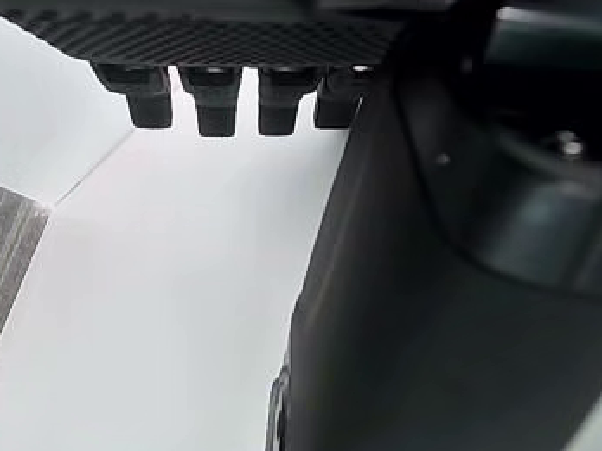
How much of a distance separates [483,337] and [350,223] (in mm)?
18

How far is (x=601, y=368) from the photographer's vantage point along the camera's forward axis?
5.7 cm

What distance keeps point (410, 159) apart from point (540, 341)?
2.2 centimetres

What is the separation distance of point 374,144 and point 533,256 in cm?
1.9

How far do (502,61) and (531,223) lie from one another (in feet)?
0.052

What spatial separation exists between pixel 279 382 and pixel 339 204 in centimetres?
3.6

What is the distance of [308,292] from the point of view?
0.239 feet

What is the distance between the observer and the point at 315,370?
7.0 cm

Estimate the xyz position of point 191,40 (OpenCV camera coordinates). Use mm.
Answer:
(-16, -28, 74)

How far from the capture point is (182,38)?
0.241 feet

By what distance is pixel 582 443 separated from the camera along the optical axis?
0.114 metres

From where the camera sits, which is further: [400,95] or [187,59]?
[187,59]

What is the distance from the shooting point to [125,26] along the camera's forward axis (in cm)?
6.7

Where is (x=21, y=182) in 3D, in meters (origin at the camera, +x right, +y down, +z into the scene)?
(-0.337, -0.052, 0.590)

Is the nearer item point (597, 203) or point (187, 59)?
point (597, 203)

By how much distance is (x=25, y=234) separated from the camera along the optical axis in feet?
2.081

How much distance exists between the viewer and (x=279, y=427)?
8.3cm

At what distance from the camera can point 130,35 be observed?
0.071 metres

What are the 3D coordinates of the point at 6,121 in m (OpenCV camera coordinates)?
(-0.295, -0.104, 0.484)

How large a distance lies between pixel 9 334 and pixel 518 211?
0.628m

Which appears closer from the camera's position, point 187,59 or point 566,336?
point 566,336
